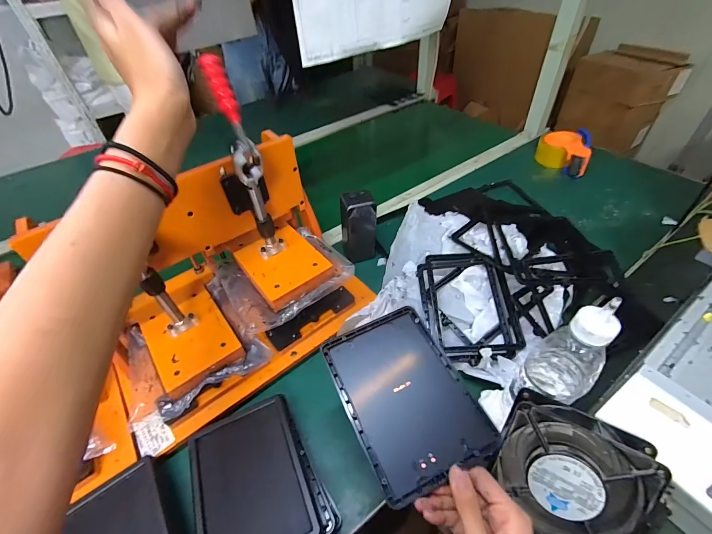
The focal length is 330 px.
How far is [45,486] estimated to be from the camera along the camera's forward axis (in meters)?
0.166

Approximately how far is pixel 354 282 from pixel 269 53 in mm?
1375

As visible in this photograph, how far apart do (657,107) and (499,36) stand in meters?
1.044

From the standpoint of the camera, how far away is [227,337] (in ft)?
1.535

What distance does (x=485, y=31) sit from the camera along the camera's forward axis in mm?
2179

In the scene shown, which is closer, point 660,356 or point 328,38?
point 660,356

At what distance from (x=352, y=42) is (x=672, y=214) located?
0.715m

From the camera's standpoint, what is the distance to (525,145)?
0.888 meters

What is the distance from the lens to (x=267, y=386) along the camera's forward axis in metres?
0.467

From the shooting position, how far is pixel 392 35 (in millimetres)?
534

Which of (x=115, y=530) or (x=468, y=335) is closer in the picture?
(x=115, y=530)

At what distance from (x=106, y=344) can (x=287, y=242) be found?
1.058ft

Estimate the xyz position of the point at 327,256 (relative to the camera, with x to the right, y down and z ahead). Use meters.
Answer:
(-0.043, -0.016, 0.504)

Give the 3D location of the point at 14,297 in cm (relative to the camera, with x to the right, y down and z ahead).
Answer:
(-19.3, 1.7, 18.7)

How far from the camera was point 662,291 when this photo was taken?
52.7cm

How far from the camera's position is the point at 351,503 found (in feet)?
1.238

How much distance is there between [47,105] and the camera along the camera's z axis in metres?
1.875

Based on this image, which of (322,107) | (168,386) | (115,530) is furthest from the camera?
(322,107)

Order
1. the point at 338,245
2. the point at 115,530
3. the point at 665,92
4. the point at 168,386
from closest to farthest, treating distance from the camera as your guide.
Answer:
the point at 115,530 → the point at 168,386 → the point at 338,245 → the point at 665,92

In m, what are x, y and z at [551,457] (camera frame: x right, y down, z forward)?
(0.182, 0.177, 0.308)

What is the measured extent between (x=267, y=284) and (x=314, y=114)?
0.966 metres

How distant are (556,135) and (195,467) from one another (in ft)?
3.325

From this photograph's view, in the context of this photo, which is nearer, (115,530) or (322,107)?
(115,530)
